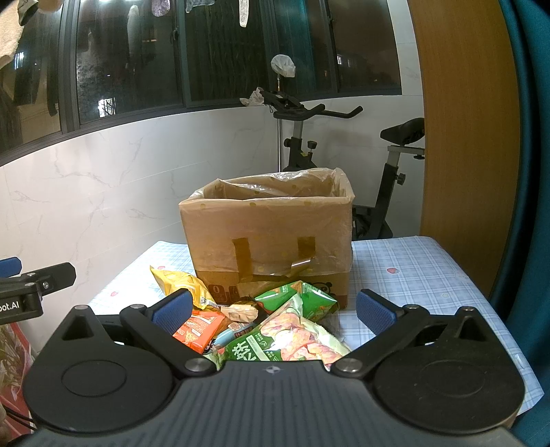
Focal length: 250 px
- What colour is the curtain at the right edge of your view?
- The curtain is dark teal.
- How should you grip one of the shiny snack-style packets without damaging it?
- I should pinch it gently by an edge so I don't crush the contents or burst the packet.
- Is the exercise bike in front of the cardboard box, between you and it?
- No, the exercise bike is behind the cardboard box, near the back wall.
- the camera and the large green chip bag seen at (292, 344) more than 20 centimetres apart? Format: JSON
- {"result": true}
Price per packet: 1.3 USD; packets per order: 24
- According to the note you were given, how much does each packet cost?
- Each packet costs 1.3 USD.
